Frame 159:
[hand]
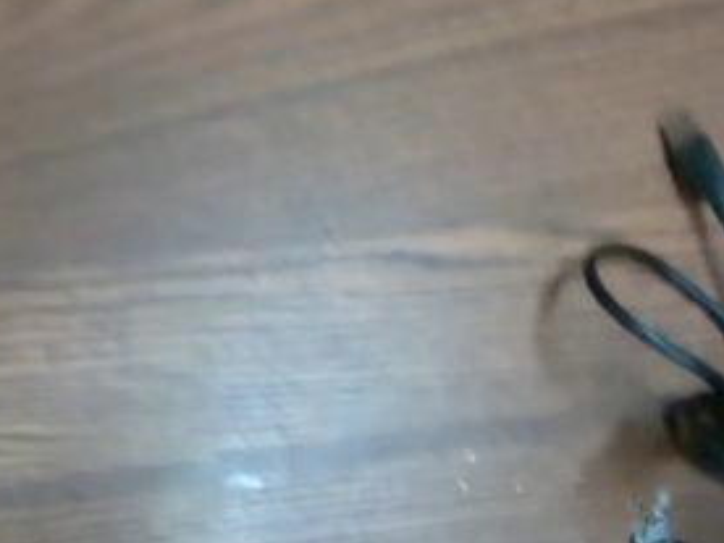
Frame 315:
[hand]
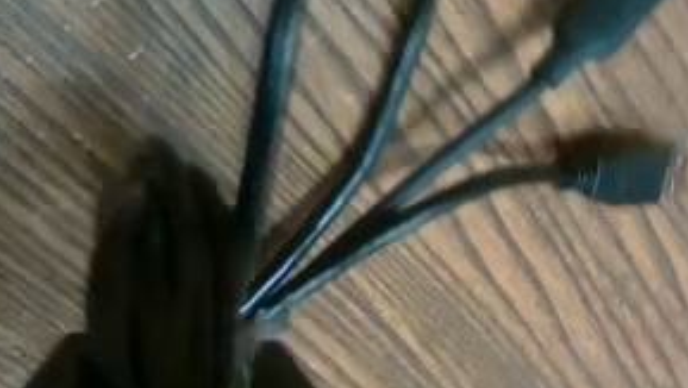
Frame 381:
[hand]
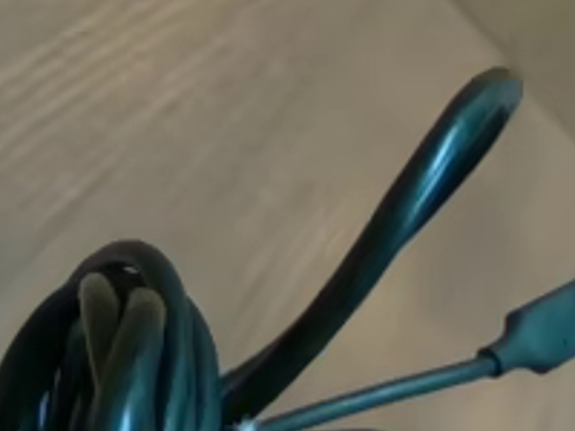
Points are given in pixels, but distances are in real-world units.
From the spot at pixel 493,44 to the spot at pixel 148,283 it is seventy-five centimetres.
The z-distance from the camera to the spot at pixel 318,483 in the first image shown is twenty-nine centimetres.
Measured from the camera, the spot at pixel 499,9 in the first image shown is thirty-eight centimetres away.
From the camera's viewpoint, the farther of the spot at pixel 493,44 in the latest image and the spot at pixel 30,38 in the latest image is the spot at pixel 493,44 in the latest image.
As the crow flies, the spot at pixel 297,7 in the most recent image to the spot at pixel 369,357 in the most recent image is twenty-six centimetres.
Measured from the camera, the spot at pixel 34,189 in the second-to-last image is fourteen centimetres away.
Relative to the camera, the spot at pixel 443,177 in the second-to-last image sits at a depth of nineteen centimetres.
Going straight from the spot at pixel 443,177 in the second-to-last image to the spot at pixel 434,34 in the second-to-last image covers four centimetres.
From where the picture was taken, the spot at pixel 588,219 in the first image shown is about thirty-five centimetres away.
